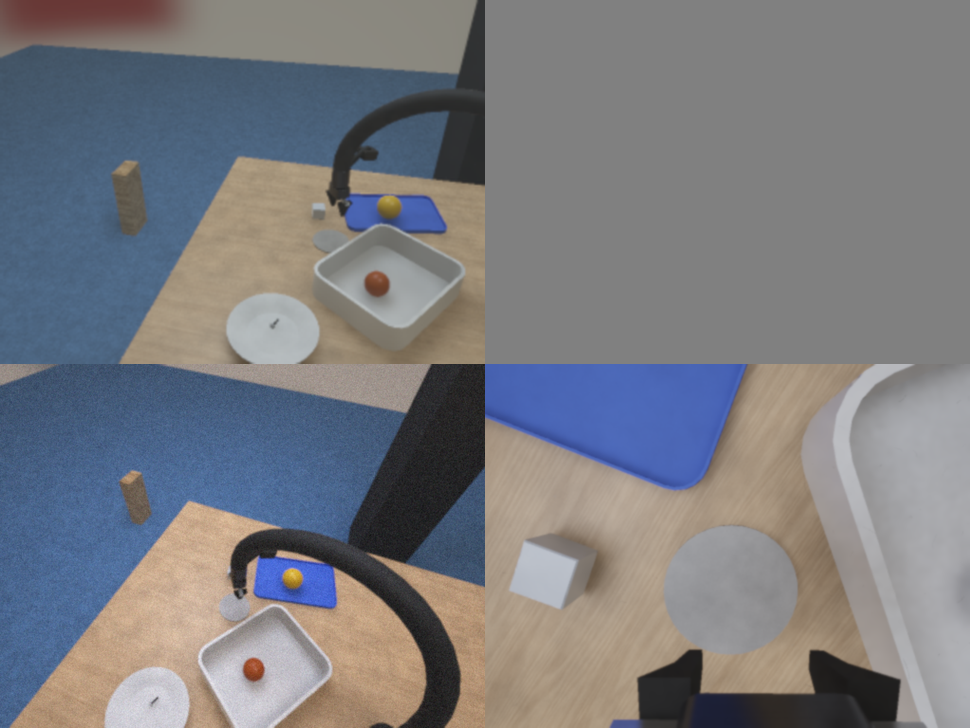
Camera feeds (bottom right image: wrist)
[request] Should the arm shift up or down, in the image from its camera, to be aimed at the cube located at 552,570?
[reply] up
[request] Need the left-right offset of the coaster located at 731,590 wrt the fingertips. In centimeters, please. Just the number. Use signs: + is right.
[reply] -1.0
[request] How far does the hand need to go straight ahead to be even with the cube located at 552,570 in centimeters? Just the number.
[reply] 6.9
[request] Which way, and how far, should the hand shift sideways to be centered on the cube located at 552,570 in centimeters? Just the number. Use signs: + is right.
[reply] -11.8
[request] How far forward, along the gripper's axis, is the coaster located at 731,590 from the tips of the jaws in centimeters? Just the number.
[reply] 10.1
